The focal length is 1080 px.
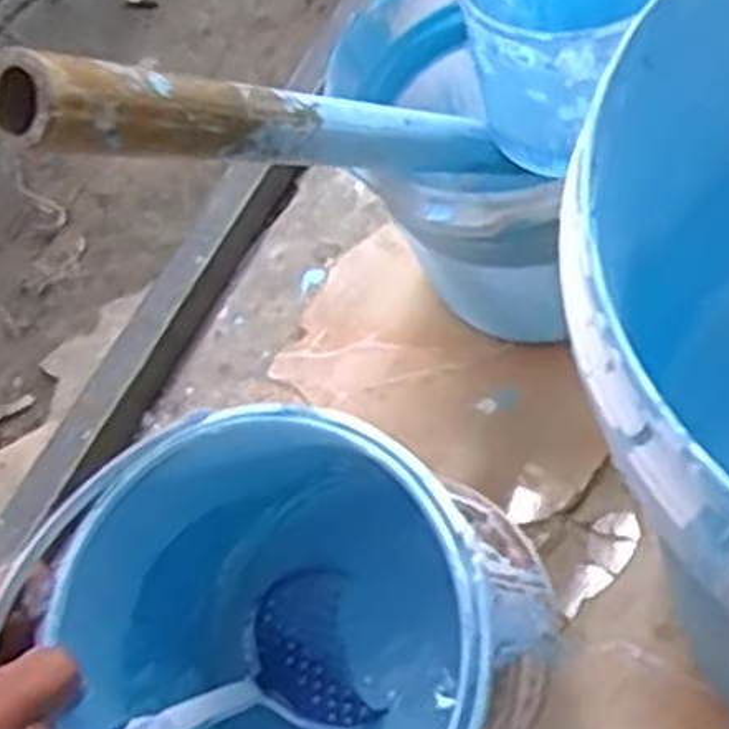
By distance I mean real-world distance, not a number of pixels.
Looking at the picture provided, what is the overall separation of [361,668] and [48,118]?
0.33 m

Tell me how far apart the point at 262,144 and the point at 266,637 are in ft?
0.83

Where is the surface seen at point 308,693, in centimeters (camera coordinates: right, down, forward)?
(-2.7, 16.3, 55.9)

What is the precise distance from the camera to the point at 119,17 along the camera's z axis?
1.08 meters

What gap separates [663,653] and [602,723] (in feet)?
0.17

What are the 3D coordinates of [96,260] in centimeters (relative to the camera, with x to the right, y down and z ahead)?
(-21.6, -8.6, 88.3)

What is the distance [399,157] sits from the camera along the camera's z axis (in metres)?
0.56

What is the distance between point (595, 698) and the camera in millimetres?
615

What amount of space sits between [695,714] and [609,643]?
0.06 meters

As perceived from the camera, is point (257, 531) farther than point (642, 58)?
Yes

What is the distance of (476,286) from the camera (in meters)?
0.66

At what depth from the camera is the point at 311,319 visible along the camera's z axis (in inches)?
31.04

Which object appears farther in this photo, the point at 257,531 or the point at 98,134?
the point at 257,531

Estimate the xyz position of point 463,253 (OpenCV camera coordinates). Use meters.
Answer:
(0.059, -0.065, 0.626)

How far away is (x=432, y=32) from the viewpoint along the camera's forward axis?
696mm

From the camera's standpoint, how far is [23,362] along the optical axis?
2.828 ft

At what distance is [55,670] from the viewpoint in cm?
43.3

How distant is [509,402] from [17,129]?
0.43 metres

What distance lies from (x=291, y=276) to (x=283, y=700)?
35.6 centimetres

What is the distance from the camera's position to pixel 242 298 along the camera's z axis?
0.81 meters
